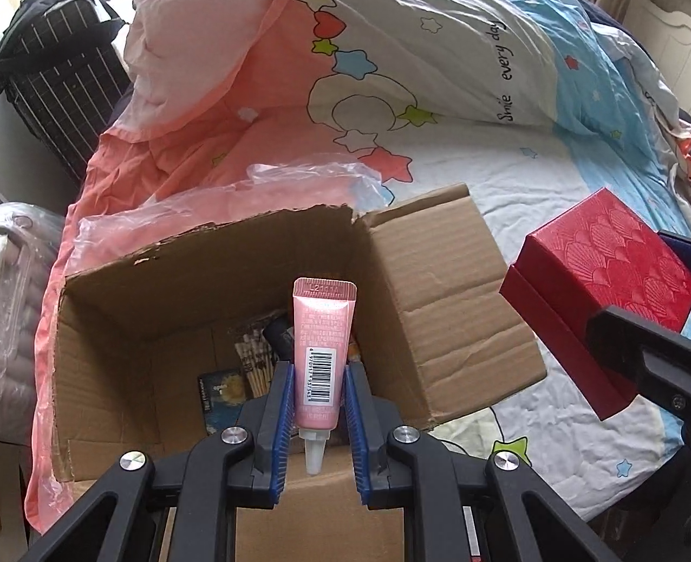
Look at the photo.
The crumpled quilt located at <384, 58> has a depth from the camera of 16.7 inches.
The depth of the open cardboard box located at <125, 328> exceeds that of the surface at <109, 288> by 2.1 inches.
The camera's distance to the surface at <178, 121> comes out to 15.4 inches.
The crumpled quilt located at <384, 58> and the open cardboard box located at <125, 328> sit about 19.7 inches from each other.
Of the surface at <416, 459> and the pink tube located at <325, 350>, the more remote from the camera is the pink tube located at <325, 350>.
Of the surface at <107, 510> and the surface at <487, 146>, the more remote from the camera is the surface at <487, 146>.
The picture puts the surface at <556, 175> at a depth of 19.2 inches.
